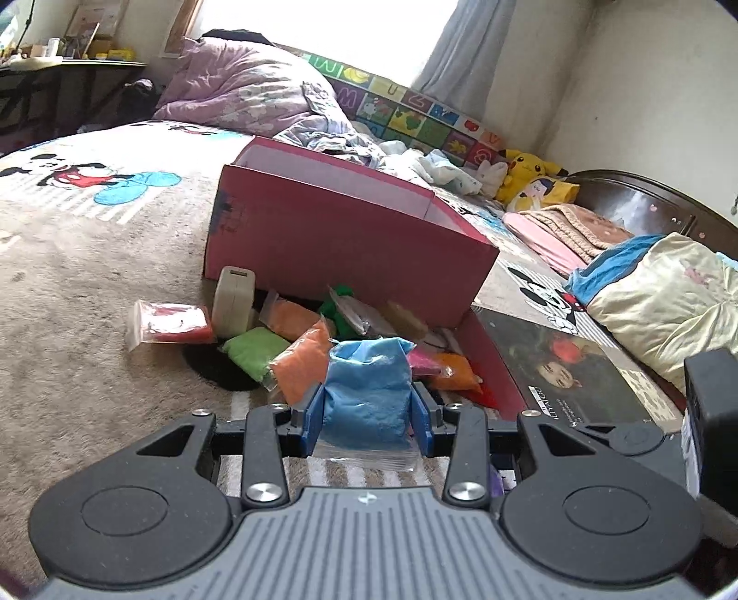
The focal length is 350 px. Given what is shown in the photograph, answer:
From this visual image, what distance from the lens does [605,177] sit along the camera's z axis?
1.286 m

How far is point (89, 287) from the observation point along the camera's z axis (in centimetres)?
20.9

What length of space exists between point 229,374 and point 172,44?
6.150 ft

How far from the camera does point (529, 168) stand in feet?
5.356

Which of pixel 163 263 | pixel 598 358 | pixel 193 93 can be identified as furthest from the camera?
pixel 193 93

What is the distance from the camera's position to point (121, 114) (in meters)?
1.079

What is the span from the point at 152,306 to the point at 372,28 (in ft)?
6.005

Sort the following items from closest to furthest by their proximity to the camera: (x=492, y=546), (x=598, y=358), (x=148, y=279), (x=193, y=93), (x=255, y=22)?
(x=492, y=546), (x=148, y=279), (x=598, y=358), (x=193, y=93), (x=255, y=22)

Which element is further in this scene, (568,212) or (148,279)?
(568,212)

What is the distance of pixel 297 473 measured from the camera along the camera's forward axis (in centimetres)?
17.4

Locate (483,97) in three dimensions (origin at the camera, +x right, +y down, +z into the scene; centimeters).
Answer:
(65.0, -115.5, 156.8)

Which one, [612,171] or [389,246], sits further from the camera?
[612,171]

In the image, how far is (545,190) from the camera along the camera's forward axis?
55.98 inches

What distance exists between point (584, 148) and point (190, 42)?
1.989 m

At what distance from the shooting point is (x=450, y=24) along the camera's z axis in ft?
4.132

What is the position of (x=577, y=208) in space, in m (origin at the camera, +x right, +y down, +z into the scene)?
(0.790, -0.366, 1.073)

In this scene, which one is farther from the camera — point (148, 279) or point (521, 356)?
point (521, 356)

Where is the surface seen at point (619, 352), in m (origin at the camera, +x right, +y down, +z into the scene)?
(0.528, 0.094, 0.570)

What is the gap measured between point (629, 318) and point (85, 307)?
2.827 feet

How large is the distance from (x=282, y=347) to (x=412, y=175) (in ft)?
3.293

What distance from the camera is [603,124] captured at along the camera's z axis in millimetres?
1332

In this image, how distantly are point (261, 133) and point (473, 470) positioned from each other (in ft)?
3.959

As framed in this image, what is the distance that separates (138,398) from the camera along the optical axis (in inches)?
6.49
